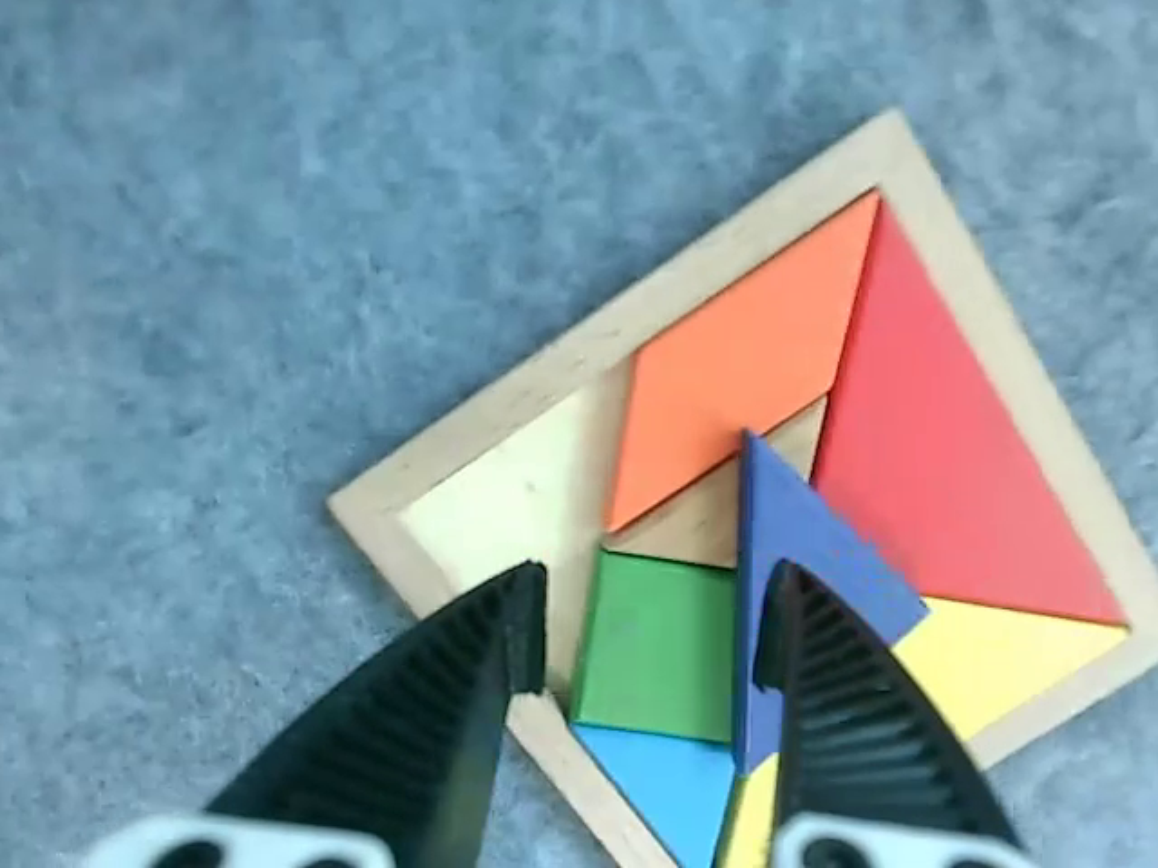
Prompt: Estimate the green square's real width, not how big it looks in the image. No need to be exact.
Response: 3 cm

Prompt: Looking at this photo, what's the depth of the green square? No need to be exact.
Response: 15 cm

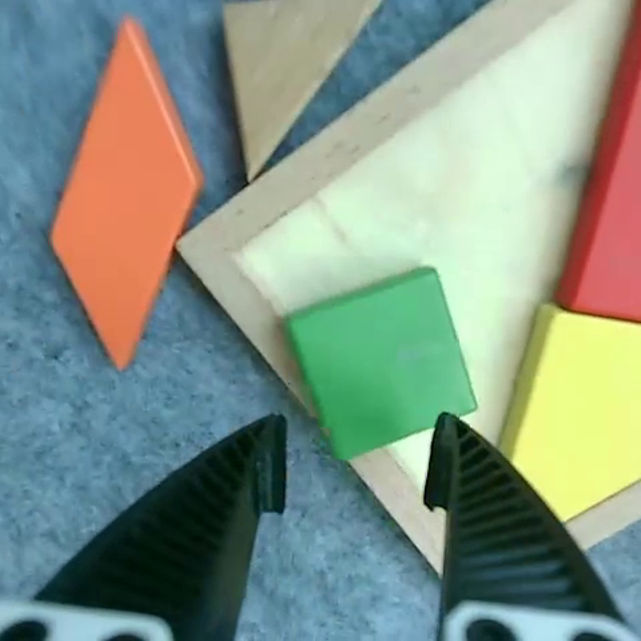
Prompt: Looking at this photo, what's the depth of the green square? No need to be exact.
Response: 13 cm

